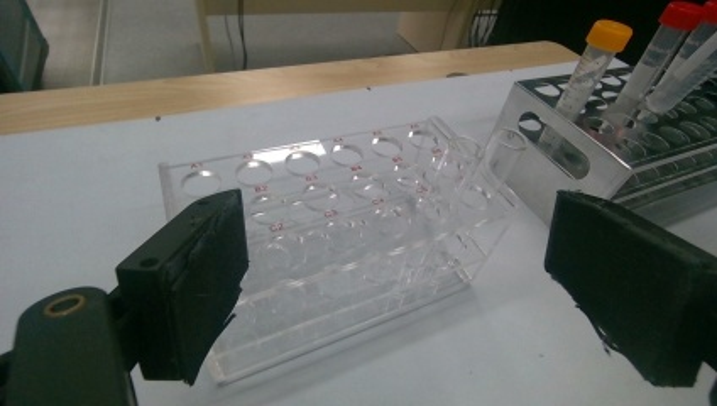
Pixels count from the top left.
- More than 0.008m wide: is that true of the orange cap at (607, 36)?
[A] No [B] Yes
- B
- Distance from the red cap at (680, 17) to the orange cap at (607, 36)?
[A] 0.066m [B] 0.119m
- A
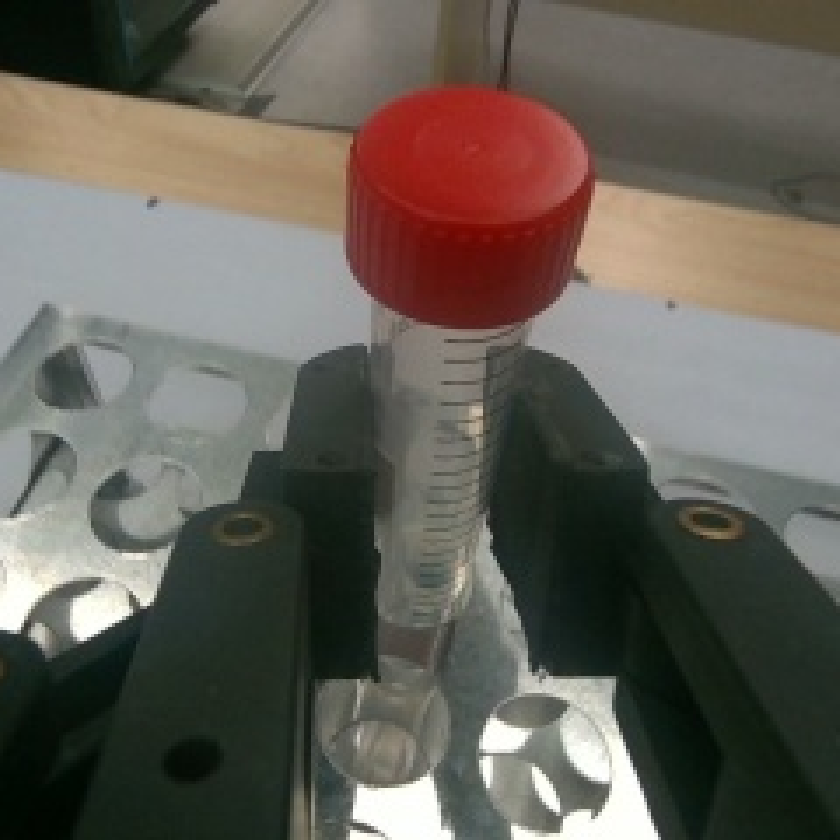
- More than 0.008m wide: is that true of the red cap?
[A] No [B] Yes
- B
